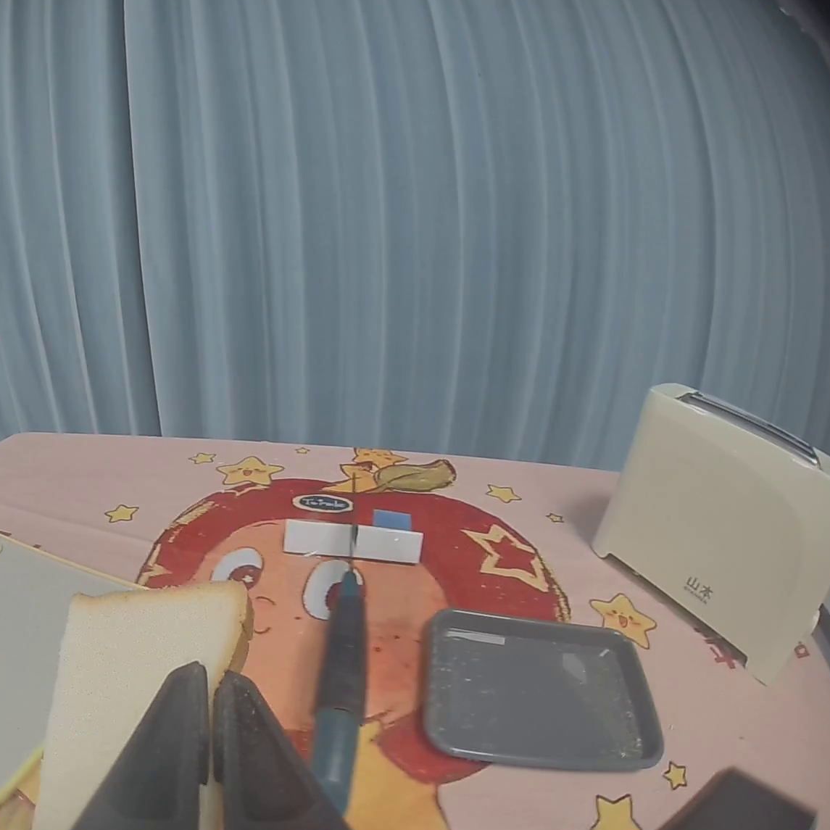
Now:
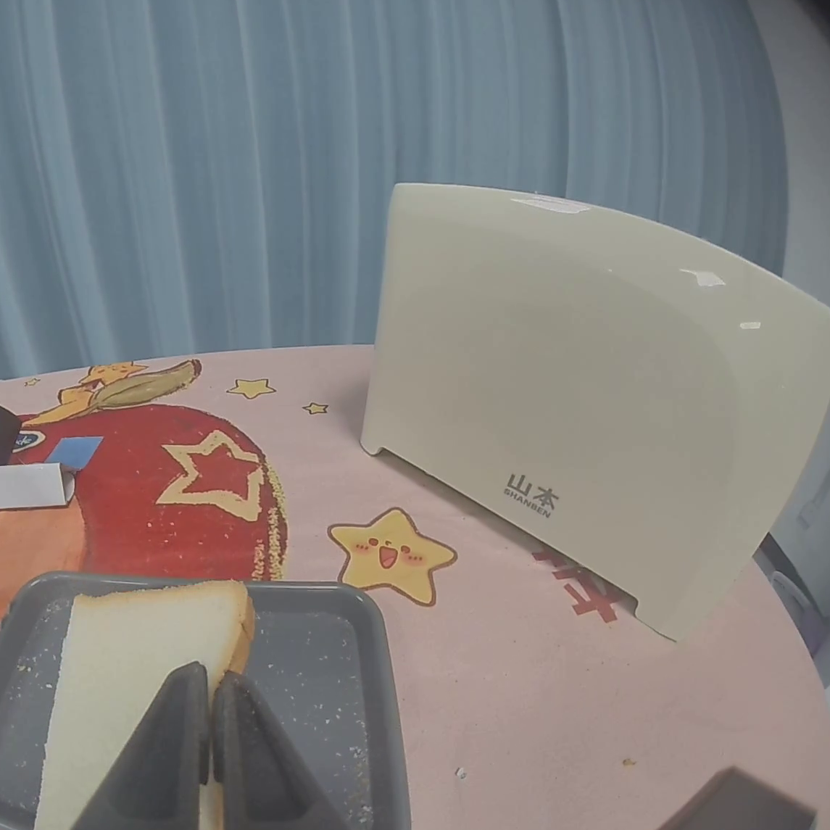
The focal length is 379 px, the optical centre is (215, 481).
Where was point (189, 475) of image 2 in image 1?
[493, 555]
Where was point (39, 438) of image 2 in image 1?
[349, 504]
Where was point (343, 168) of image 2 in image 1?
[531, 291]
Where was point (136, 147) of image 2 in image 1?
[357, 248]
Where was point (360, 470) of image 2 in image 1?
[596, 566]
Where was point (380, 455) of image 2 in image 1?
[607, 558]
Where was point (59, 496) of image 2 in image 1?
[413, 557]
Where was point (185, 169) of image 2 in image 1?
[398, 275]
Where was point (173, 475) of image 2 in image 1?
[482, 554]
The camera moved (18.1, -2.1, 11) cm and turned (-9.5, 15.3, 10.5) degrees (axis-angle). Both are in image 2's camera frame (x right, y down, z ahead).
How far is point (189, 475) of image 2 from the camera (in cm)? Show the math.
In image 1: (493, 555)
Lens distortion: too large to triangulate
Estimated depth ≈ 23.9 cm
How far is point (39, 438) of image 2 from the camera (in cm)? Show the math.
In image 1: (349, 504)
Lens distortion: too large to triangulate
Estimated depth ≈ 30.2 cm
